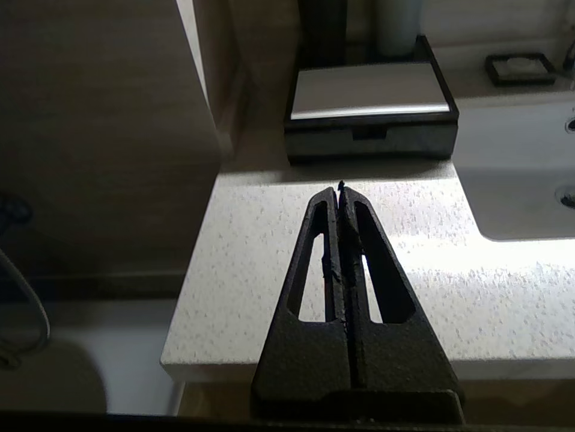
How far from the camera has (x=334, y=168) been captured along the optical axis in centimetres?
52.0

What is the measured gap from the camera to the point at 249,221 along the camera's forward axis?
467mm

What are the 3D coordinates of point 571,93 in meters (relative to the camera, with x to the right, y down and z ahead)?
(0.444, -0.191, 0.592)

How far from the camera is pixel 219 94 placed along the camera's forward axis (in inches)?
22.01

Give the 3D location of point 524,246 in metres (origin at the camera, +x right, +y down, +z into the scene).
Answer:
(0.233, 0.030, 0.374)

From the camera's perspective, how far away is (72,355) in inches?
26.07

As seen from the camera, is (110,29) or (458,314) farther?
(110,29)

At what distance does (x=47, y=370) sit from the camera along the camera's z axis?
2.244 feet

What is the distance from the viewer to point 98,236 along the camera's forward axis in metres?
0.70

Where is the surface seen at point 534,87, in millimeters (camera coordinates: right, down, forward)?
(398, -207, 614)

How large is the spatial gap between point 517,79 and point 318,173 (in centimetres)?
38.2

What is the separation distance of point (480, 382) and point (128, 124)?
50.9 cm

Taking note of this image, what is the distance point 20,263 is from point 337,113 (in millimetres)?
680

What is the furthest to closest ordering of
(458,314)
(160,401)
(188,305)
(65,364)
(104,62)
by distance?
(65,364) > (160,401) > (104,62) > (188,305) > (458,314)

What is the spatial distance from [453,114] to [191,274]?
355mm

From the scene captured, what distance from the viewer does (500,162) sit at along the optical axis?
678 mm

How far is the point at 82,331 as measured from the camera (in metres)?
0.68

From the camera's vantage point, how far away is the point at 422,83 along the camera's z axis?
523 millimetres

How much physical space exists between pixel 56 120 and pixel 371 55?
18.67 inches

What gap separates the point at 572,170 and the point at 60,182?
2.799 feet

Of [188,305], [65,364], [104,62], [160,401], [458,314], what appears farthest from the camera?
[65,364]

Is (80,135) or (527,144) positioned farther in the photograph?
(527,144)

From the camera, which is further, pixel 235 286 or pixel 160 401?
pixel 160 401
